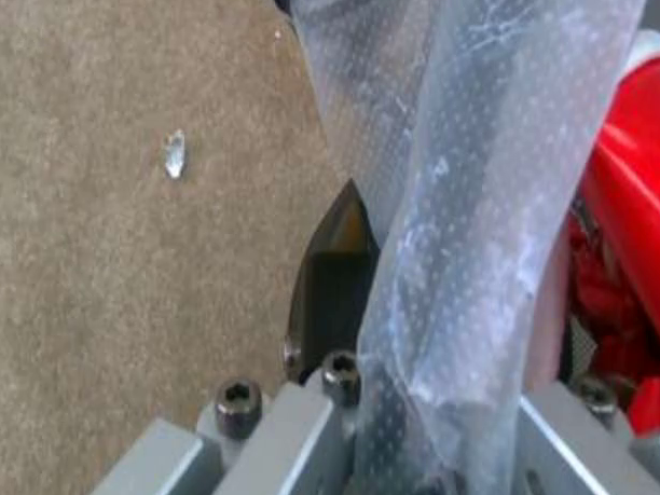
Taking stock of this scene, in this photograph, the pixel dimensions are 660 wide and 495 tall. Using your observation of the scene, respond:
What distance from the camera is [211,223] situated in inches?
18.53

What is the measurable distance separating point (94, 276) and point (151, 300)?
52mm

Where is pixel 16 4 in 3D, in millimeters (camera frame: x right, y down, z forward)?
(-323, -188, 534)

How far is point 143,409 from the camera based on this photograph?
41.1 cm

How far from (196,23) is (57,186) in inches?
7.42

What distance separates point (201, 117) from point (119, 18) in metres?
0.129

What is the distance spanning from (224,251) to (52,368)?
0.504ft

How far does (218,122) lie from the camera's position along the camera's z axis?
0.508m

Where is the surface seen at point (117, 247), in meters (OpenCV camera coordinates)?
(-0.185, 0.000, 0.454)

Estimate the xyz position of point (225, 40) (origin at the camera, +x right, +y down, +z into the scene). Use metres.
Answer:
(-0.108, -0.161, 0.543)

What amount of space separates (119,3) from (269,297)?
29.6 cm

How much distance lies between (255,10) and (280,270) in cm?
23.1

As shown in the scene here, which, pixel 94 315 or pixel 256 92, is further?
pixel 256 92

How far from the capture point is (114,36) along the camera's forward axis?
532 mm

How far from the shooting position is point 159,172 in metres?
0.484

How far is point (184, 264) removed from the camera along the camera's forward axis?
1.491 ft

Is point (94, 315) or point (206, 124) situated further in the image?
point (206, 124)

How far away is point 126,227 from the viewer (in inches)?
18.18

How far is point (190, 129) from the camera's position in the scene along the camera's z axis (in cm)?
50.2

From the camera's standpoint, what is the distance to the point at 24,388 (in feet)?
1.335
